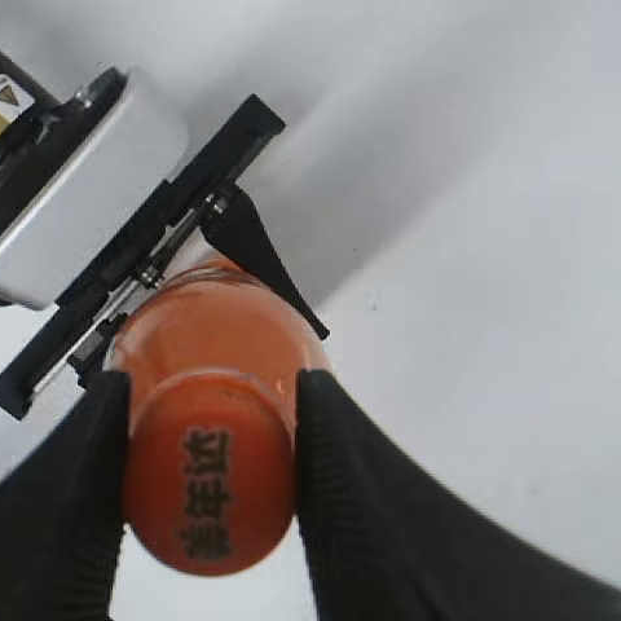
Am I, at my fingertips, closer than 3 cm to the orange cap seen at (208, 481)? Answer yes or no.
Yes.
